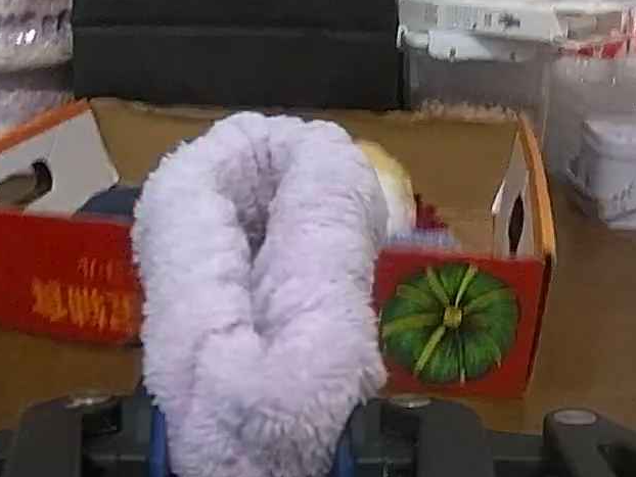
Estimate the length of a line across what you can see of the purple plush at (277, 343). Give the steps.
Physical size ≈ 3.5 cm
Edge pixels: (143, 343), (377, 343)
Apparent size = 377 - 143 = 234 px
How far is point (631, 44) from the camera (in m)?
0.54
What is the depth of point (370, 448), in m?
0.09
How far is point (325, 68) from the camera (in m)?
0.54
